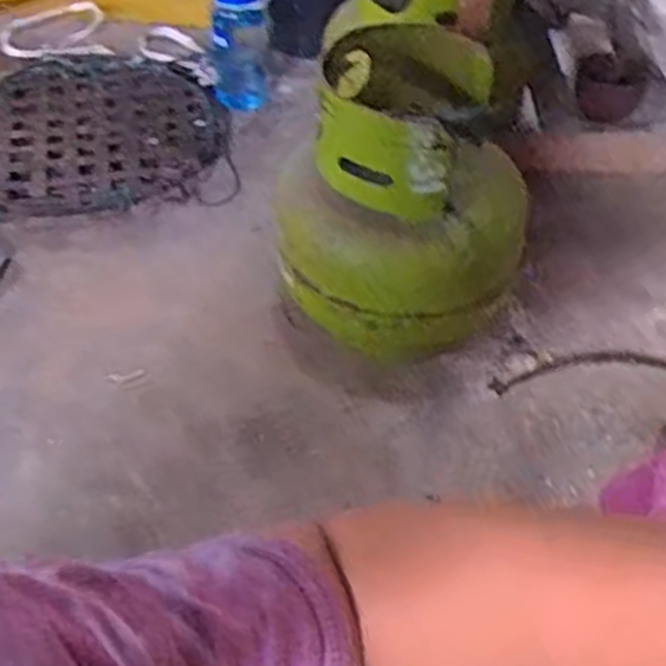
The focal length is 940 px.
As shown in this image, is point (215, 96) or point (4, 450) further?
point (215, 96)

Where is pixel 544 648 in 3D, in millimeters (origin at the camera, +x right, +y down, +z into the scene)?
(77, 115, 338)

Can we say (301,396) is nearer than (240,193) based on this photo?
Yes

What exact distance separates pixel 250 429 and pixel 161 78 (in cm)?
75.0

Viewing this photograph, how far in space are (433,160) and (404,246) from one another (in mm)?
92

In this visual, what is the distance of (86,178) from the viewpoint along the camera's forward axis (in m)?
1.306

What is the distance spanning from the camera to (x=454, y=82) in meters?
1.014

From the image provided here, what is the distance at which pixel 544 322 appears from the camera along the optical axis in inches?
48.95

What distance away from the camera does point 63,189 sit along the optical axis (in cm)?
127.7

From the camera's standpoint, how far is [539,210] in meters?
1.238

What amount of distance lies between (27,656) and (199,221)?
105.4cm

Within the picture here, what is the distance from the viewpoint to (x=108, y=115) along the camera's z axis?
1.453 m

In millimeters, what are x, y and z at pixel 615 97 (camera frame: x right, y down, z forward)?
(365, -304, 1214)

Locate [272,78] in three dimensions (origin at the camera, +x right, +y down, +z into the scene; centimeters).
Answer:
(-9.3, -39.2, 144.7)

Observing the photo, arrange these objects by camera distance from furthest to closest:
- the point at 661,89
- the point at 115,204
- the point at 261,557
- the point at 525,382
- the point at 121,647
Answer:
the point at 115,204, the point at 661,89, the point at 525,382, the point at 261,557, the point at 121,647

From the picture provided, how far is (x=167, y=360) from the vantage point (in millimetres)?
1040

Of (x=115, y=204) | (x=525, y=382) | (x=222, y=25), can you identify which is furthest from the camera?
(x=222, y=25)

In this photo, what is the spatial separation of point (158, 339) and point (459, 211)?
0.371 metres

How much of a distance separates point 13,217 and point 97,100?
12.44 inches

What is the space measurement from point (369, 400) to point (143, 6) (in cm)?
118.3

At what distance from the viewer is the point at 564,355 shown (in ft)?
3.573

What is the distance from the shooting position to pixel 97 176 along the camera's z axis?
4.298 feet

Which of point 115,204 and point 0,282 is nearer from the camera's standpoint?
point 0,282
